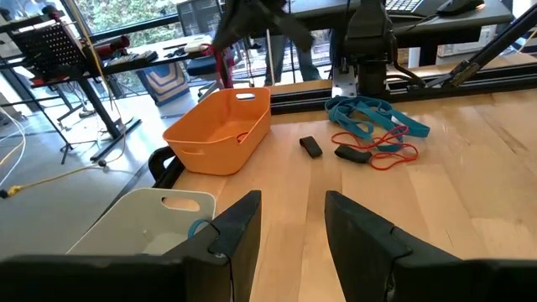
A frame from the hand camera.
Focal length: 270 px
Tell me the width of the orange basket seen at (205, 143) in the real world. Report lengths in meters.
About 0.213 meters.

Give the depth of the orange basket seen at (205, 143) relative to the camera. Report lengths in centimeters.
Somewhere near 42.3 centimeters.

